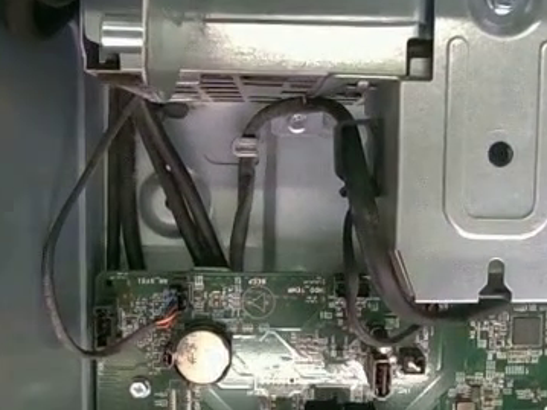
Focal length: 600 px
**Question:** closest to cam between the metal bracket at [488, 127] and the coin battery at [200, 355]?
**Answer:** The metal bracket.

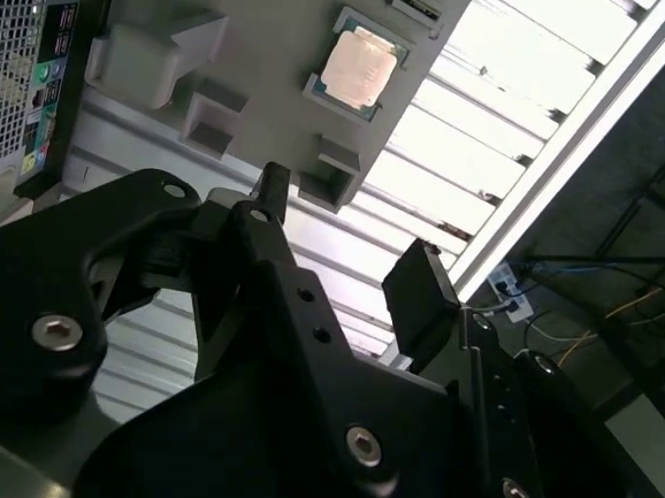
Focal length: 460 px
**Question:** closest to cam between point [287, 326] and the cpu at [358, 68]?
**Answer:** Point [287, 326].

